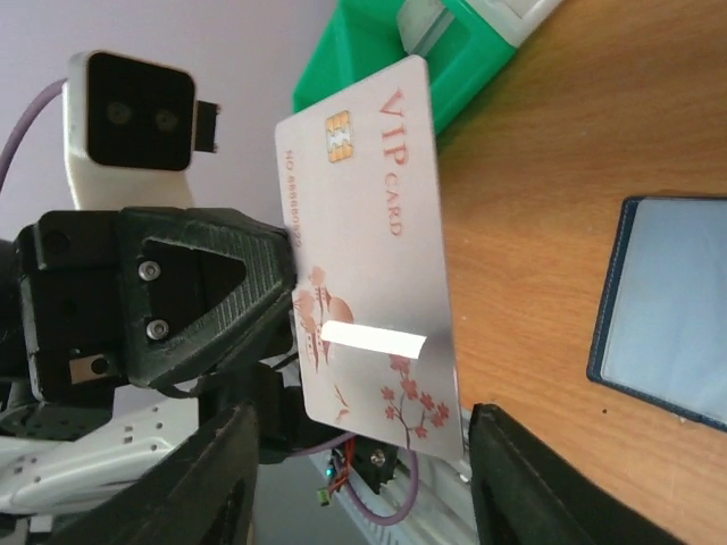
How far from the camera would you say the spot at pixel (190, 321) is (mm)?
It's 162 millimeters away.
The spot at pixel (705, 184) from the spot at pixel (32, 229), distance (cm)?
Around 28.6 centimeters.
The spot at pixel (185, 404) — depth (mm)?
402 millimeters.
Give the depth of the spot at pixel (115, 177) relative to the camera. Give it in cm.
Estimated at 17.6 centimeters.
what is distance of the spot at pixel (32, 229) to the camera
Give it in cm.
Around 15.1 centimeters.
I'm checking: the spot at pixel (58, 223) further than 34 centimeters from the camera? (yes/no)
No.
